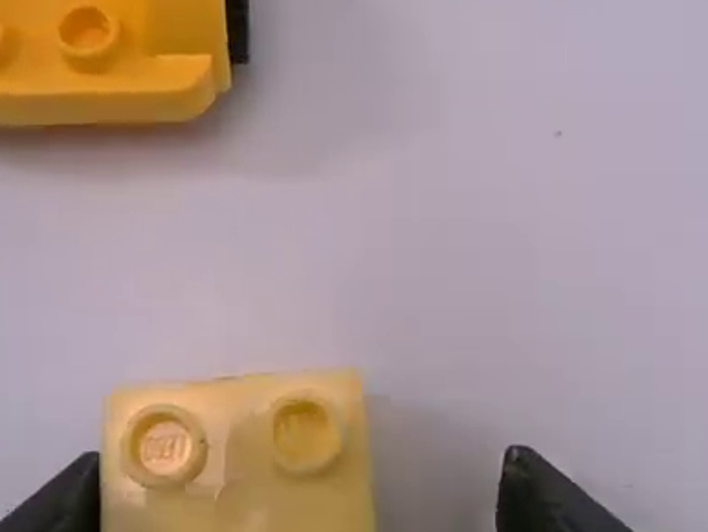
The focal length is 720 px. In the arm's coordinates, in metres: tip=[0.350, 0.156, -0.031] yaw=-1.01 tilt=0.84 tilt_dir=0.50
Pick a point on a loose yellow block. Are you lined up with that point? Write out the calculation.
Loose yellow block: at (239, 512)
Where the gripper would land, going straight down: (310, 490)
Error right in the picture ≈ -0.009 m
Error up in the picture ≈ -0.003 m
Picture right, in the arm's axes = (cos(yaw), sin(yaw)) = (cos(-1.01), sin(-1.01)) = (0.532, -0.847)
Picture up, in the arm's axes = (-sin(yaw), cos(yaw)) = (0.847, 0.532)
Move = error right * picture right + error up * picture up = -0.009 * (0.532, -0.847) + (-0.003) * (0.847, 0.532) = (-0.007, 0.006) m
Goal = tip + move = (0.350, 0.156) + (-0.007, 0.006) = (0.343, 0.162) m
Distance to move = sqrt((-0.007)^2 + 0.006^2) = 0.009 m
Lined up (within 0.02 m)? 0.009 < 0.02, so yes
